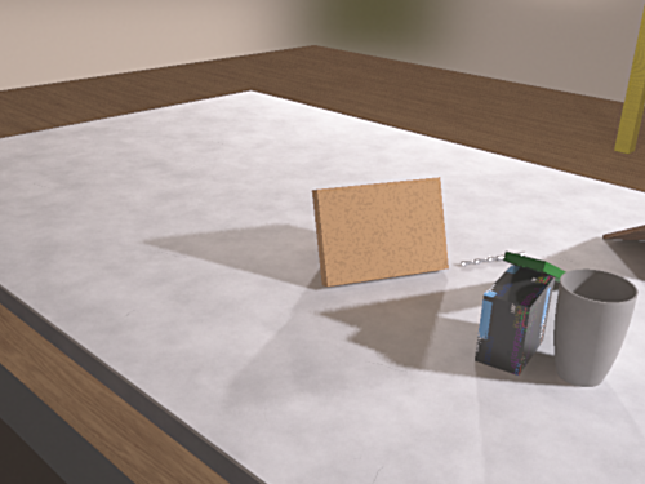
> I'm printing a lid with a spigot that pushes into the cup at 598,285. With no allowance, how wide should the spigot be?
6.5 centimetres
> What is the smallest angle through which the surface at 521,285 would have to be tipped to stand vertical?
90 deg
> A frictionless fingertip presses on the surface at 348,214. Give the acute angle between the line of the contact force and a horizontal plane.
23 deg
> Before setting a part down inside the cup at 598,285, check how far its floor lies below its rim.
9.5 centimetres
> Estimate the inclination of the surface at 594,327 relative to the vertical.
2 deg
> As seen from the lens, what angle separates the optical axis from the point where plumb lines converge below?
66 deg
